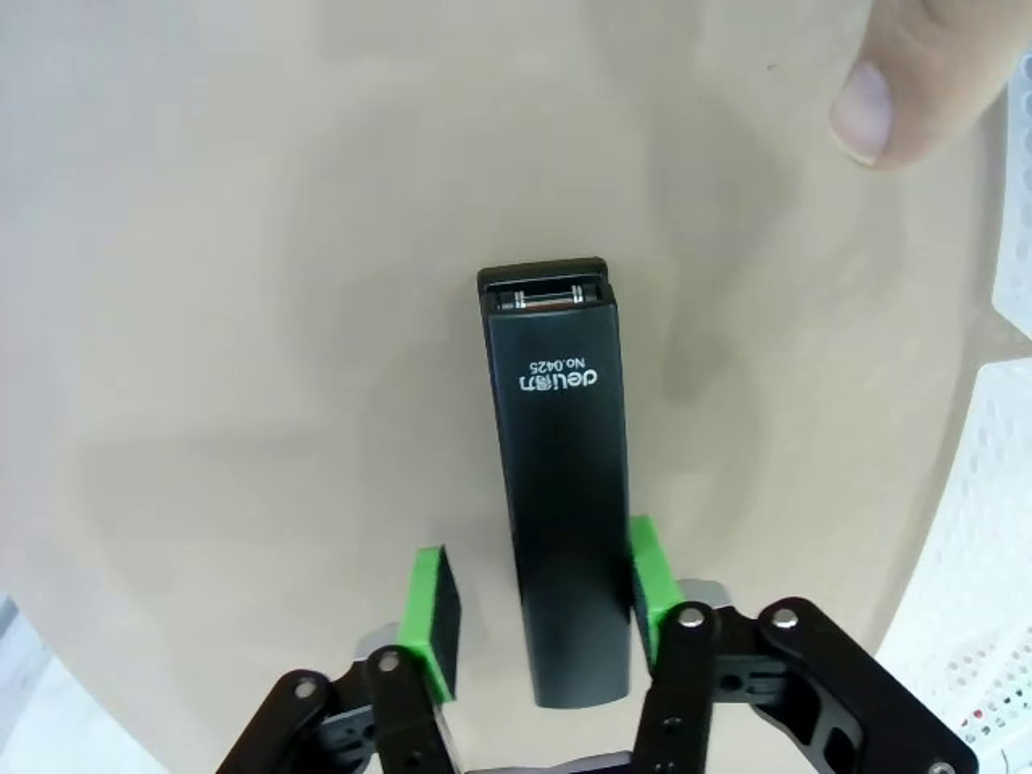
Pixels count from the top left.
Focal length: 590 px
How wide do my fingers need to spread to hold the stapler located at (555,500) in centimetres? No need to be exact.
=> 3
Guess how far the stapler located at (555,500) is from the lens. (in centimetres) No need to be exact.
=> 13
